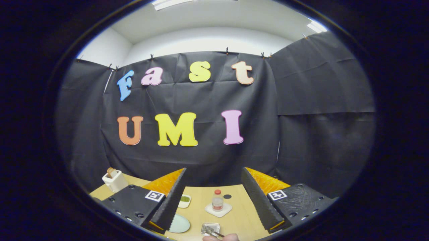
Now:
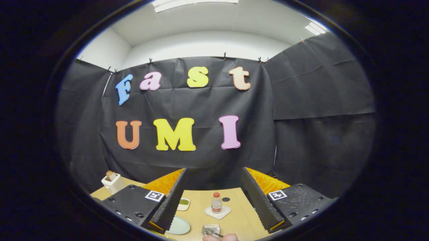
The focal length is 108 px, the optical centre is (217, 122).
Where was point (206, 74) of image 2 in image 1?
[208, 68]
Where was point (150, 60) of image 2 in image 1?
[151, 56]
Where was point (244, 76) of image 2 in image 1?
[247, 71]
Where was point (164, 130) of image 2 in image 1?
[166, 125]
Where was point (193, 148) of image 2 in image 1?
[195, 144]
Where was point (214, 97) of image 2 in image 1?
[217, 92]
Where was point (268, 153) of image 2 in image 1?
[271, 150]
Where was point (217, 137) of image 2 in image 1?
[220, 132]
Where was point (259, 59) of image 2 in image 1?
[262, 54]
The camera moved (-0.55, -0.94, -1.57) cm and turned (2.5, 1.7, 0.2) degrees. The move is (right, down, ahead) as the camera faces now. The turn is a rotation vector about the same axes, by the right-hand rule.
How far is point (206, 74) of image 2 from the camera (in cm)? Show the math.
Match in image 1: (208, 68)
Lens distortion: too large to triangulate
Depth ≈ 85.9 cm
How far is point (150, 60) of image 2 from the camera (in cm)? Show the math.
Match in image 1: (151, 56)
Lens distortion: too large to triangulate
Depth ≈ 75.3 cm
